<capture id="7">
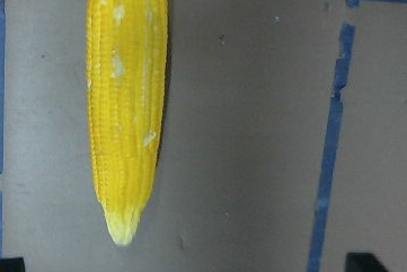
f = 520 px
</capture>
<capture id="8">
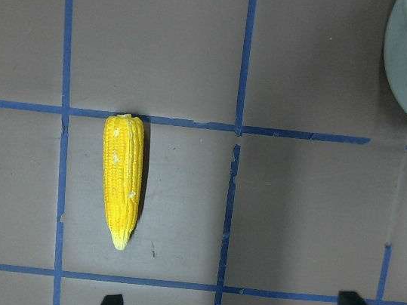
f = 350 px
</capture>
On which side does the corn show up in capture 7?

left

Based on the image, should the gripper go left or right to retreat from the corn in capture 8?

right

